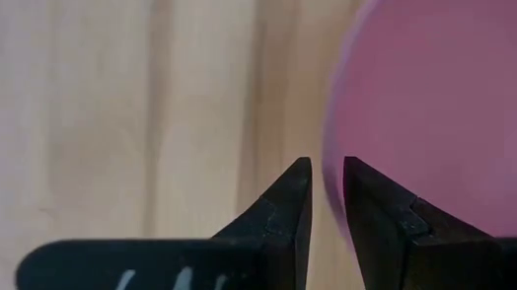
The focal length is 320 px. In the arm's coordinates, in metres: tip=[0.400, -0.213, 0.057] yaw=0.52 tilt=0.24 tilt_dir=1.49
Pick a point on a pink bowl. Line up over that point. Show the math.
Pink bowl: at (471, 109)
Going straight down, the gripper lands at: (306, 137)
Gap right in the picture ≈ 0.076 m
Gap up in the picture ≈ 0.016 m
Picture right, in the arm's axes = (cos(yaw), sin(yaw)) = (cos(0.52), sin(0.52)) = (0.868, 0.497)
Picture up, in the arm's axes = (-sin(yaw), cos(yaw)) = (-0.497, 0.868)
Move = gap right × picture right + gap up × picture up = 0.076 × (0.868, 0.497) + 0.016 × (-0.497, 0.868) = (0.058, 0.052) m
Target = tip + move = (0.400, -0.213) + (0.058, 0.052) = (0.458, -0.161) m
Distance to move = √(0.058² + 0.052²) = 0.078 m
Already lined up (within 0.02 m)? 0.078 ≥ 0.02, so no
